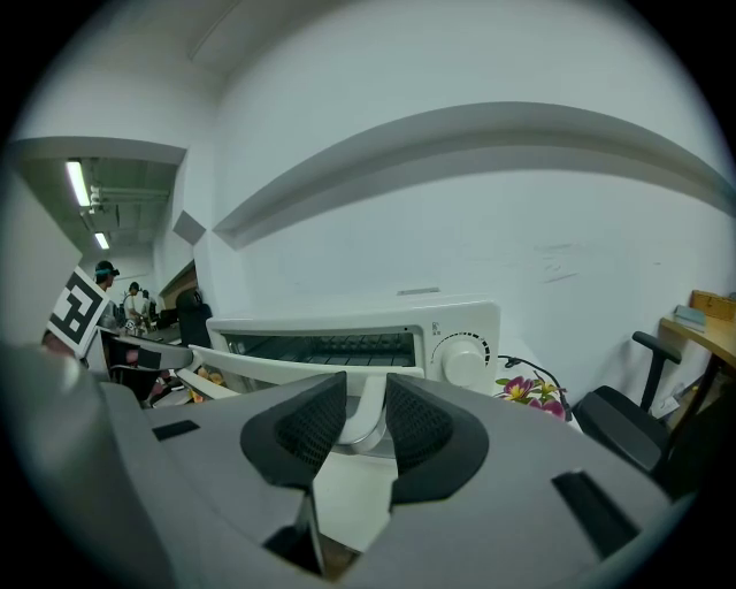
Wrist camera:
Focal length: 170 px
Judging from the image, how far is the round knob located at (464,359) from the oven located at (345,324)? (in centimetres) 11.1
When you look at this picture and think about how far things are from the camera, which would you say is nearer, the oven located at (345,324) or the round knob located at (464,359)? round knob
Which sits in front relative to the camera, the point at (408,138) or the point at (460,331)? point at (460,331)
For this image, determine the depth of the point at (439,157). (in centimetres) 48.1
What's the depth to the point at (396,245)? (in centimetres) 59.9
